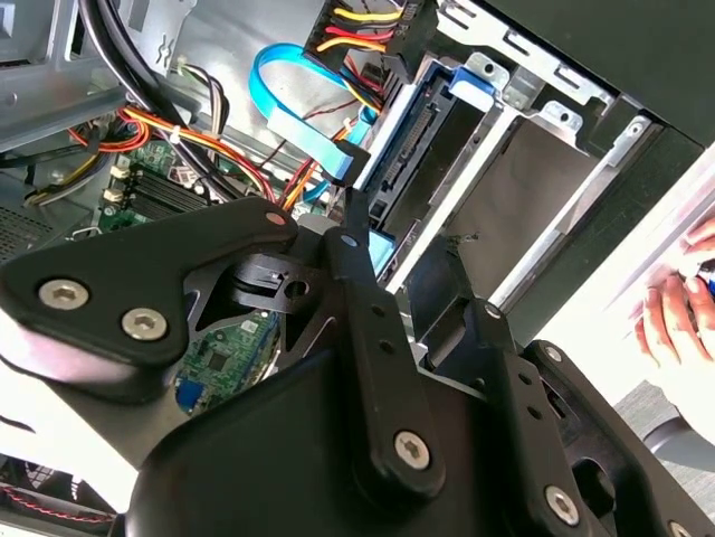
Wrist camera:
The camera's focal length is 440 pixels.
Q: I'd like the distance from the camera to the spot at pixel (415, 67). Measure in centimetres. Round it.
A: approx. 14 cm
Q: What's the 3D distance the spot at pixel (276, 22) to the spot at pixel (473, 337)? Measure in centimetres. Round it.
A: approx. 27 cm
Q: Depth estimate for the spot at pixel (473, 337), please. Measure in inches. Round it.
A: approx. 4 in
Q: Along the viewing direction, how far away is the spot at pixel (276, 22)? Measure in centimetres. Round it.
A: approx. 29 cm
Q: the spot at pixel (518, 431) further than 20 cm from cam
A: no
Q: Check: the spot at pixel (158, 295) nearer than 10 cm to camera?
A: yes
